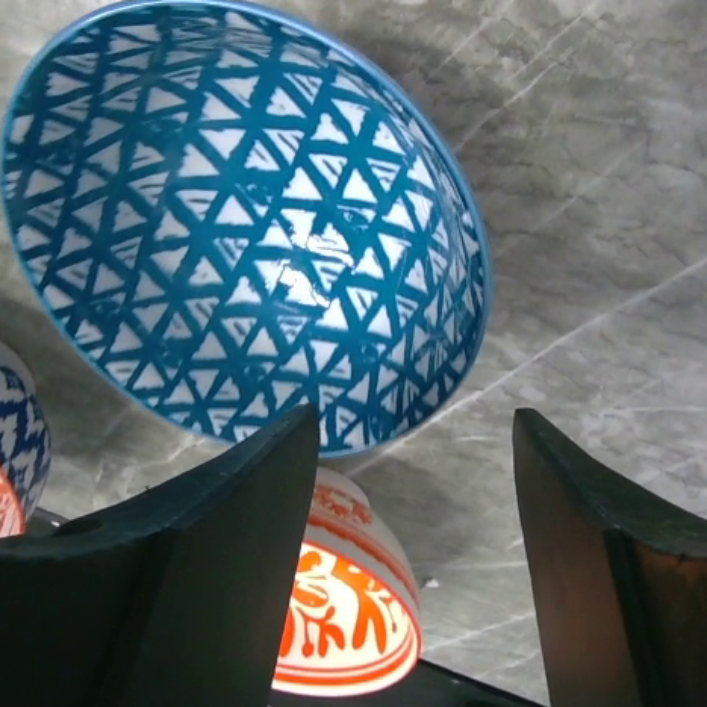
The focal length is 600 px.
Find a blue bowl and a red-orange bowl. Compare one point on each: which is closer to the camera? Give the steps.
Blue bowl: at (242, 215), depth: about 18.2 cm
Red-orange bowl: at (341, 622), depth: about 26.9 cm
Depths: 18.2 < 26.9
Answer: blue bowl
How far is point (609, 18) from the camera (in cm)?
14.9
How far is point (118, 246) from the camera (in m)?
0.166
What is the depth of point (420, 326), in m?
0.172
